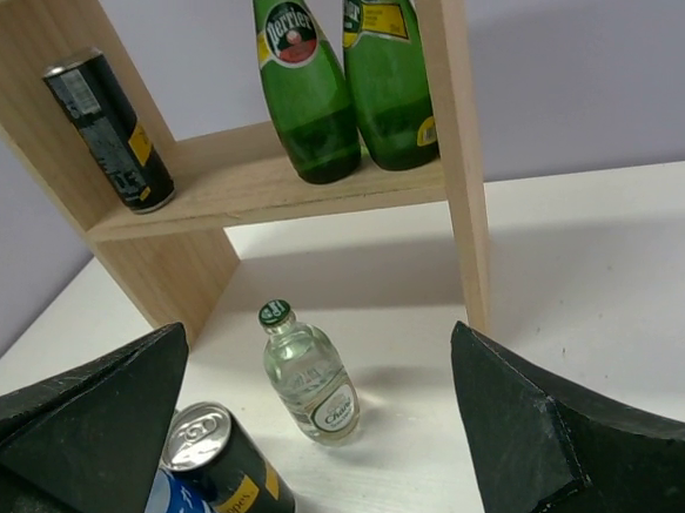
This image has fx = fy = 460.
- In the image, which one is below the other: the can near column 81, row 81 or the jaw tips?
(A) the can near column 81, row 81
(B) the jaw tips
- B
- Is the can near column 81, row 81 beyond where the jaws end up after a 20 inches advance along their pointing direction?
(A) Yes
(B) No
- B
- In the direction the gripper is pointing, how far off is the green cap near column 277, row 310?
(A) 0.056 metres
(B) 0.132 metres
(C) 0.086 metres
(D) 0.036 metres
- B
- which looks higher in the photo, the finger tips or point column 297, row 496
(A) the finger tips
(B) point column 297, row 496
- A
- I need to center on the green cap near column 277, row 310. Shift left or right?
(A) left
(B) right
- A
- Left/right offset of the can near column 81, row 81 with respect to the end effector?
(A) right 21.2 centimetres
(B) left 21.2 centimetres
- B
